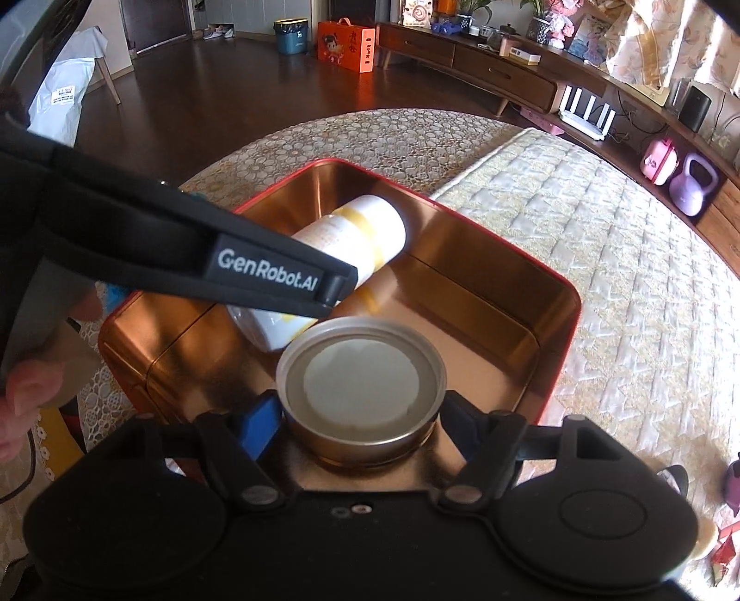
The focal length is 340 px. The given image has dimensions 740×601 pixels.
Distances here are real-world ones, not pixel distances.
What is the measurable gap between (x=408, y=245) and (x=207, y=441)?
0.181m

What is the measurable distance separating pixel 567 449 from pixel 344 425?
7.5 cm

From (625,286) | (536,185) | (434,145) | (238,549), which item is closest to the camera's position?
(238,549)

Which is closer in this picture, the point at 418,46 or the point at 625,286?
the point at 625,286

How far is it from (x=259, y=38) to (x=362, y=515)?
3685 millimetres

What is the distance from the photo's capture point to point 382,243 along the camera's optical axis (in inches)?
7.73

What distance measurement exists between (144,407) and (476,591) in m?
0.147

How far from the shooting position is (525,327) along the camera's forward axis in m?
0.199

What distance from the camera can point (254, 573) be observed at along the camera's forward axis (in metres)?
0.037

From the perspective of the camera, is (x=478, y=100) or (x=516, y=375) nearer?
(x=516, y=375)

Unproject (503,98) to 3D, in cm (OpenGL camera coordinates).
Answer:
(70.1, 108.5, -136.9)

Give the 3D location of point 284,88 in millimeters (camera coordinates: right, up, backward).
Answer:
(-451, 1294, -1623)

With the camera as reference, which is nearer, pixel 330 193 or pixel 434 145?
pixel 330 193

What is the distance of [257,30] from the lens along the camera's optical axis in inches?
92.01

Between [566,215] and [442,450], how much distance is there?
0.876 ft

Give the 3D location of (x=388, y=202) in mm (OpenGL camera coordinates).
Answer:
(15, 69, -203)

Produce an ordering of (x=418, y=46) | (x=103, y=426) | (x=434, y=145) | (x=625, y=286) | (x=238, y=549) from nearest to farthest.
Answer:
1. (x=238, y=549)
2. (x=103, y=426)
3. (x=625, y=286)
4. (x=434, y=145)
5. (x=418, y=46)

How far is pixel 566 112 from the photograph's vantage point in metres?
1.211

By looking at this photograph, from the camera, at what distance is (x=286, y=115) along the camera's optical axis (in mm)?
1414

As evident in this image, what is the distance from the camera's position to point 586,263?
0.834ft

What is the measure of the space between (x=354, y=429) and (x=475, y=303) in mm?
132

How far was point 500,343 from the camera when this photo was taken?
0.200 m

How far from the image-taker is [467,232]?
18.4 cm
